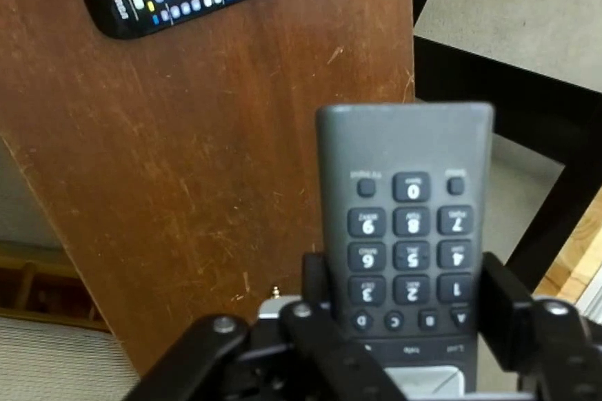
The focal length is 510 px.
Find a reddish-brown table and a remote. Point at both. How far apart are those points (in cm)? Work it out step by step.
Reddish-brown table: pixel (174, 162), depth ≈ 45.8 cm
Remote: pixel (407, 230), depth ≈ 14.4 cm
Difference across the image ≈ 16.0 cm
Depth difference = 45.8 - 14.4 = 31.4 cm
Distance = sqrt(difference across the image^2 + depth difference^2) = sqrt(16.0^2 + 31.4^2) = 35.2 cm
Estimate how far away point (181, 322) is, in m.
0.543
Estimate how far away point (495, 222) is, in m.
1.686
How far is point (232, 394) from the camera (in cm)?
11.4
